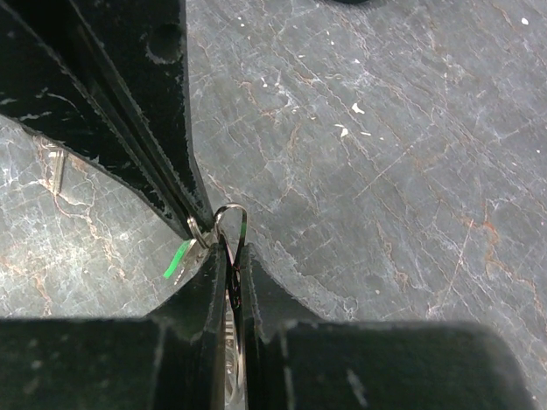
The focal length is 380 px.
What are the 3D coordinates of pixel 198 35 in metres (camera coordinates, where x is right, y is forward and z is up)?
(-0.062, 0.303, 0.138)

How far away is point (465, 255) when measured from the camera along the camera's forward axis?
287 millimetres

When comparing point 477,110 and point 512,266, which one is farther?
point 477,110

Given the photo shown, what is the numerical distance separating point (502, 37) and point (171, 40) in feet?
1.277

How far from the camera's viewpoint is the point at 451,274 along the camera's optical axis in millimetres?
281

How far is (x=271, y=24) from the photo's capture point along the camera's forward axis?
320 mm

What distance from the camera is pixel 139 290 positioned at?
0.235 meters

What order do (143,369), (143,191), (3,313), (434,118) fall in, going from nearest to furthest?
(143,369), (143,191), (3,313), (434,118)

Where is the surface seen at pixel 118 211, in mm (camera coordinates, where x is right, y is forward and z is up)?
(-105, 247, -5)

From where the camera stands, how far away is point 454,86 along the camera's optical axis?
33.5 centimetres

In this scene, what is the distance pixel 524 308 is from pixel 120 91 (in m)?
0.310

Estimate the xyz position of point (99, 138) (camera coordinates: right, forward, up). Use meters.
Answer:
(-0.040, 0.083, 0.015)

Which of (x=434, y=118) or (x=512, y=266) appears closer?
(x=512, y=266)

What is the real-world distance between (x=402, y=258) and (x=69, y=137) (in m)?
0.246

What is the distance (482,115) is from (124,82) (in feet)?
1.087

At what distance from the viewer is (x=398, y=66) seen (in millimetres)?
331

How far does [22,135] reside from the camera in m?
0.250

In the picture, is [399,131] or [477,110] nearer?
[399,131]

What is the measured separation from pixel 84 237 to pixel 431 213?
0.812ft

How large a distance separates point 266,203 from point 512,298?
0.617 ft

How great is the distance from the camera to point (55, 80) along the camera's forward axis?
0.066 metres

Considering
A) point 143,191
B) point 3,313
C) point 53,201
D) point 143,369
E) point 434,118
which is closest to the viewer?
point 143,369

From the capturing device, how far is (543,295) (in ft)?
0.951
